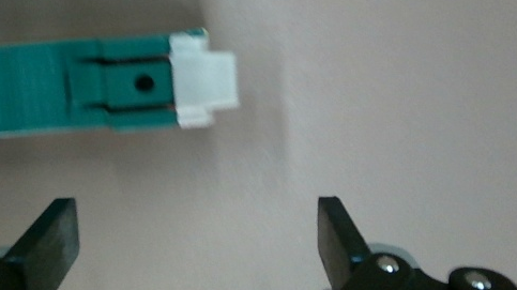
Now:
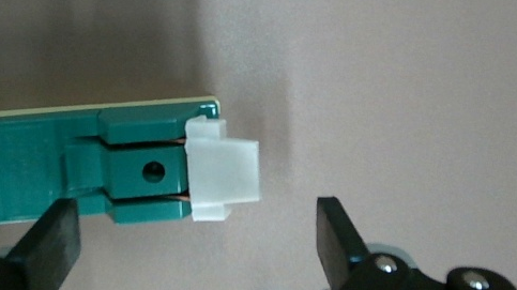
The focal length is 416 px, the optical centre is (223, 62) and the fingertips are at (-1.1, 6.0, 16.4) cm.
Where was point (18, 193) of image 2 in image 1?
[29, 107]
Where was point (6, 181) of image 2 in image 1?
[19, 97]
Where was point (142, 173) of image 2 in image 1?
[135, 85]
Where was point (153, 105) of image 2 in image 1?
[146, 34]
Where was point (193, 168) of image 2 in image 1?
[178, 78]
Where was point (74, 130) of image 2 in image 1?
[76, 52]
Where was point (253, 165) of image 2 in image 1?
[230, 73]
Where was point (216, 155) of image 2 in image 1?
[198, 66]
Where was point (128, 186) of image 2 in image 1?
[123, 96]
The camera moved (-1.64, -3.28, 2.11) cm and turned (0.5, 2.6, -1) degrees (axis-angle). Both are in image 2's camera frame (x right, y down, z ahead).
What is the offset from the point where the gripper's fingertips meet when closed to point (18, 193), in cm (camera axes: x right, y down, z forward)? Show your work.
Match in image 1: (29, 107)
Lens distortion: small
With the camera's turn undone = (29, 107) rotated by (-0.5, -2.6, 1) degrees = (4, 108)
Parallax in y = 108 - 193 = -85 px
Pixels from centre = 108 - 62 = 46 px
Depth = (focal length * move down - pixels from centre * move ahead) / parallax = (416 * (-3.28) - 46 * 2.11) / (-85) = (-1364.48 - 97.06) / (-85) = -1461.54 / (-85) = 17.2 cm
Right of the camera = (x - centre x) * depth / focal length = (18 - 223) * 17.2 / 416 = -8.5 cm
Down from the camera = (y - centre y) * depth / focal length = (193 - 62) * 17.2 / 416 = 5.4 cm
Offset = (right, down, depth) - fingertips = (-8.5, 5.4, 17.2) - (-1.1, 6.0, 16.4) = (-7.4, -0.6, 0.8) cm
Is that point where the fingertips would close? no
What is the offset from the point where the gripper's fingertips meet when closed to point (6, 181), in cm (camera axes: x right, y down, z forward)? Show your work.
Match in image 1: (19, 97)
Lens distortion: small
With the camera's turn undone = (19, 97) rotated by (-0.5, -2.6, 1) degrees = (-6, 98)
Parallax in y = 98 - 181 = -83 px
Pixels from centre = 98 - 62 = 36 px
Depth = (focal length * move down - pixels from centre * move ahead) / parallax = (416 * (-3.28) - 36 * 2.11) / (-83) = (-1364.48 - 75.96) / (-83) = -1440.44 / (-83) = 17.4 cm
Right of the camera = (x - centre x) * depth / focal length = (6 - 223) * 17.4 / 416 = -9.1 cm
Down from the camera = (y - centre y) * depth / focal length = (181 - 62) * 17.4 / 416 = 5.0 cm
Offset = (right, down, depth) - fingertips = (-9.1, 5.0, 17.4) - (-1.1, 6.0, 16.4) = (-8.0, -1.0, 1.0) cm
Is that point where the fingertips would close? no
